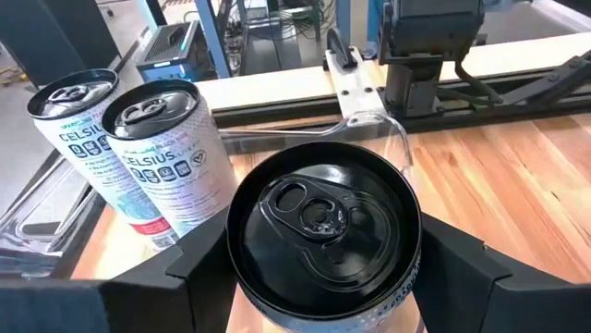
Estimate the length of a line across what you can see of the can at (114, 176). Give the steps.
Real span ≈ 12.5 cm
Edges: (65, 76), (143, 234)
Span in the image = √((143 − 65)² + (234 − 76)²) = 176 px
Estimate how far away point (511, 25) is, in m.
2.203
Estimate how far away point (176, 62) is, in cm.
128.3
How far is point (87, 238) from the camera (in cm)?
30.0
